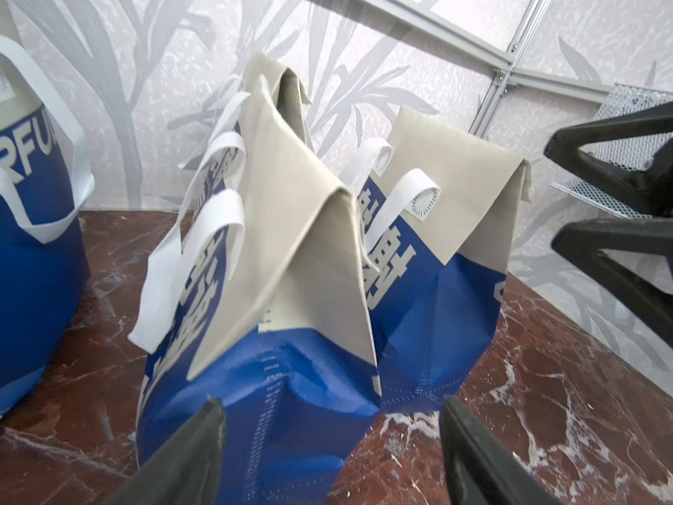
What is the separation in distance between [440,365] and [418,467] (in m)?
0.10

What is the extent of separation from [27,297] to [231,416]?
0.641 ft

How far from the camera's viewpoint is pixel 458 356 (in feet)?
0.87

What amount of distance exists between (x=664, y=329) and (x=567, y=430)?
1.099 ft

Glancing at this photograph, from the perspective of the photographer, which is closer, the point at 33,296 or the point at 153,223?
the point at 33,296

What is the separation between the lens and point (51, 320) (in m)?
0.22

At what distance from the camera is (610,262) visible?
12.6 centimetres

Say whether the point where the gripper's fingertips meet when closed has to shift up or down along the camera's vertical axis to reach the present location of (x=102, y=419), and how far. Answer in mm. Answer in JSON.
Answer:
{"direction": "down", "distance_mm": 81}

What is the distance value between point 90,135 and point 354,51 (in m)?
0.47

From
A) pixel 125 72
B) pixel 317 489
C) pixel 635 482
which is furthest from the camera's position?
pixel 125 72

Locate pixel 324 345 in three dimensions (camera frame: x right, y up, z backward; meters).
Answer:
(-0.006, -0.045, -0.145)

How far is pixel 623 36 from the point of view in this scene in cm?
57.0

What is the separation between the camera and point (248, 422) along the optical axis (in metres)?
0.13

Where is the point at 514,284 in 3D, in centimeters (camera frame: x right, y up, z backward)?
(40.0, -6.7, -64.3)

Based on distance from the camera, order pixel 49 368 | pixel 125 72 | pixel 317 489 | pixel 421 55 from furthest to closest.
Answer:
pixel 421 55 → pixel 125 72 → pixel 49 368 → pixel 317 489

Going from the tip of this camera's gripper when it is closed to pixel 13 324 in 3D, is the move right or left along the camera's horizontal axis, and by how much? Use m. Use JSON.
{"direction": "left", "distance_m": 0.222}

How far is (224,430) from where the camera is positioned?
0.10 m

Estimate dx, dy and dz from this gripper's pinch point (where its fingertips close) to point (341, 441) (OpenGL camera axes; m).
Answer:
(0.004, -0.052, -0.069)

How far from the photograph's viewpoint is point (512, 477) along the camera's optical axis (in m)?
0.06

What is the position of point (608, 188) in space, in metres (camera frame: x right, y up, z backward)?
(0.158, 0.035, -0.167)

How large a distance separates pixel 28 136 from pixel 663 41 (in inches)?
36.74

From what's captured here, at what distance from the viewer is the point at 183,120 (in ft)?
1.55

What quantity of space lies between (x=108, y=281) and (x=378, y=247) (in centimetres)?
33.4

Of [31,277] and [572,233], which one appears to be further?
[31,277]

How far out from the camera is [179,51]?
42.3cm

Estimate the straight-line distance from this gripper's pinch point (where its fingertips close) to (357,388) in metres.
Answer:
0.06

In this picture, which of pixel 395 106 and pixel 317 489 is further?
pixel 395 106
